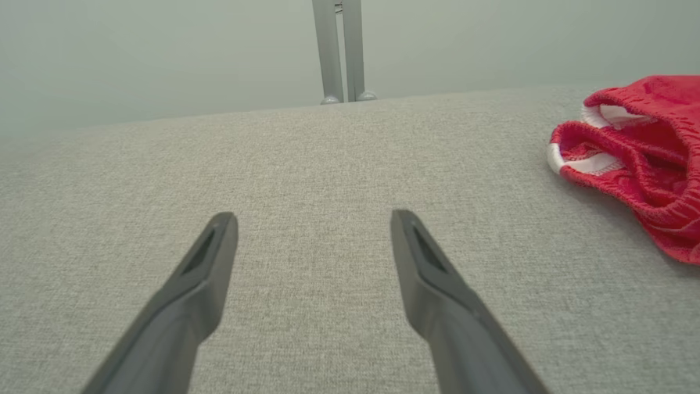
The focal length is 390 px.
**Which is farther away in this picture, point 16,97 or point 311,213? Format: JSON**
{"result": "point 16,97"}

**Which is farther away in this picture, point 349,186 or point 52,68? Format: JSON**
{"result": "point 52,68"}

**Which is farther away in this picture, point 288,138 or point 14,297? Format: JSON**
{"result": "point 288,138"}

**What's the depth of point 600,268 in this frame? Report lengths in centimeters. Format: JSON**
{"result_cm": 21.0}

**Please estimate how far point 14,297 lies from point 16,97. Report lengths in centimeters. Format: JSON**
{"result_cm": 75.4}

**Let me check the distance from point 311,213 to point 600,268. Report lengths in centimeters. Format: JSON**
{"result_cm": 15.9}

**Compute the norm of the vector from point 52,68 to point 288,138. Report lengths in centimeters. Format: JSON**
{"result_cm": 65.8}

